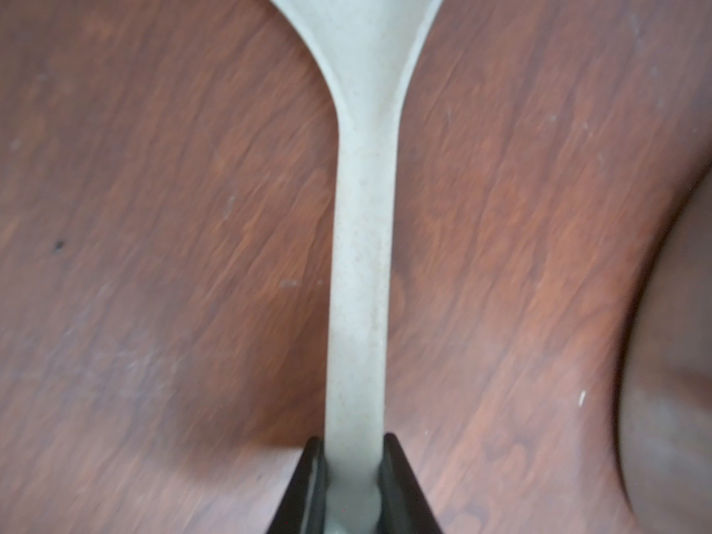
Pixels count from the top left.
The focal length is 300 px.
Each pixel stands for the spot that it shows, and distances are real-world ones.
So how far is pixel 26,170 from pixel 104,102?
2.5 centimeters
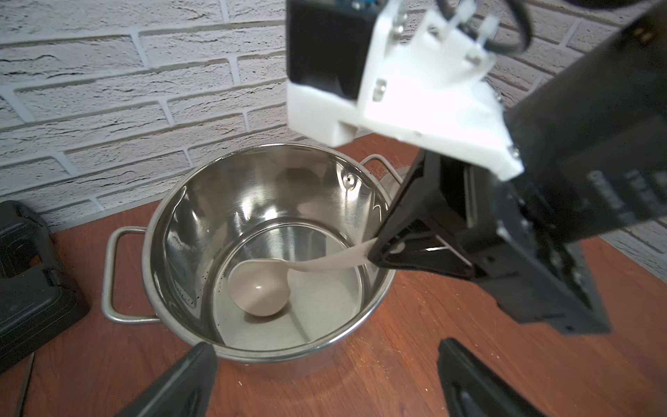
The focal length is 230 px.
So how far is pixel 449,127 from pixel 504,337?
39.8 centimeters
